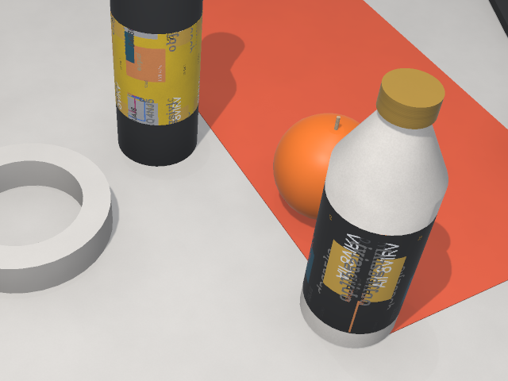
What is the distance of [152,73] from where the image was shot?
489 mm

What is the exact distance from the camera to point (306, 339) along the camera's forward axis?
45.5cm

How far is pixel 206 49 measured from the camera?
65.6 centimetres

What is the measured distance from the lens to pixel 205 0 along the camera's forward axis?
2.337 feet

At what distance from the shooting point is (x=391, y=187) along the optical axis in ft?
1.19

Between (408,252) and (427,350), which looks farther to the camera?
(427,350)

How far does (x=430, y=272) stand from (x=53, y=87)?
1.080ft

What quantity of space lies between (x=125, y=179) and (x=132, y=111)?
0.05m

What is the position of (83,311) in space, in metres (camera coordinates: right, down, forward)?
(-0.104, 0.074, 0.455)

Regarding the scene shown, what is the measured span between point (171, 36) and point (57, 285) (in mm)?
172

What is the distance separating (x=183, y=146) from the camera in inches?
21.52

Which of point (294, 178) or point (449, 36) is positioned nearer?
point (294, 178)

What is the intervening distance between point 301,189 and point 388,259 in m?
0.11

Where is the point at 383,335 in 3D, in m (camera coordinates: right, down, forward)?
(0.079, 0.088, 0.454)

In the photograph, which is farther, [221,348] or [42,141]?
[42,141]

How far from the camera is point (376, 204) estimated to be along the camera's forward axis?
36.6 cm

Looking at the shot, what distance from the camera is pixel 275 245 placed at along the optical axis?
1.659ft
